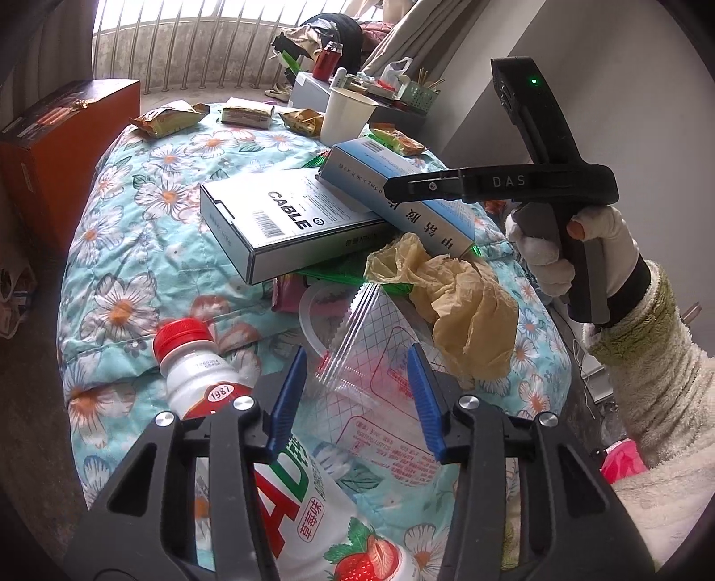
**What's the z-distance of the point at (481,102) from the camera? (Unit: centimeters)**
105.8 cm

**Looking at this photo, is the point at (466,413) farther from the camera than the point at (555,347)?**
No

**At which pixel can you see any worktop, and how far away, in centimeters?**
(134,250), 16.3 cm

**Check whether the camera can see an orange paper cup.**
No

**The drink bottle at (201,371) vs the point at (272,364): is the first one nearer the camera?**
Yes

